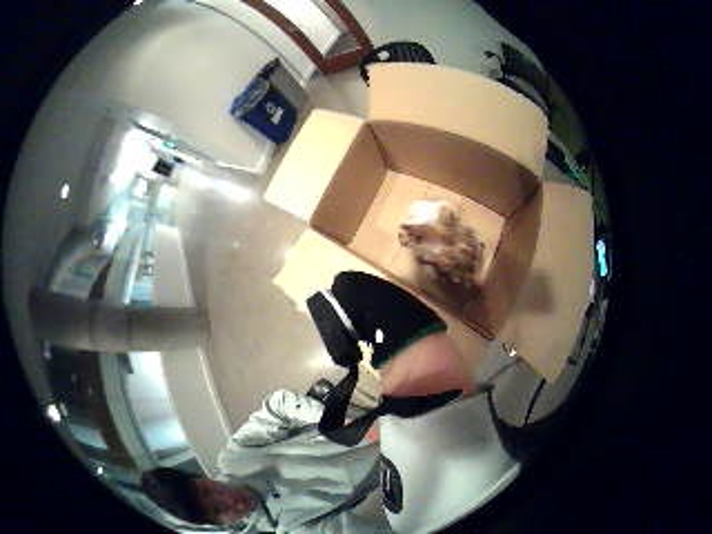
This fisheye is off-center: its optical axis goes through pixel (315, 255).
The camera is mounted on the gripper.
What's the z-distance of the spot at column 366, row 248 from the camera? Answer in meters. 0.37
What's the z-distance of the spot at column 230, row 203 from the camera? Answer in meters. 2.27
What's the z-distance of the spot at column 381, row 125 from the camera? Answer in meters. 0.23
